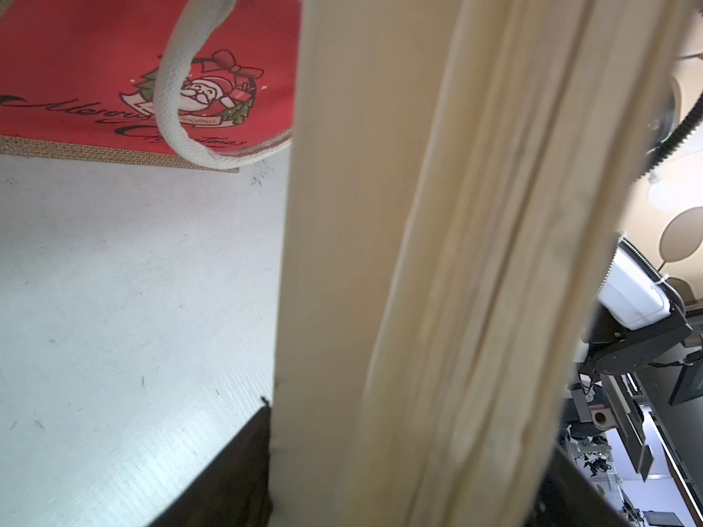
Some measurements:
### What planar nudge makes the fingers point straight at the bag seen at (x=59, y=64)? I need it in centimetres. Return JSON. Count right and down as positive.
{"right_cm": -19.3, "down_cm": -9.0}

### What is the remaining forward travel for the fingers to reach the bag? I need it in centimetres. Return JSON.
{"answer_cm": 14.7}

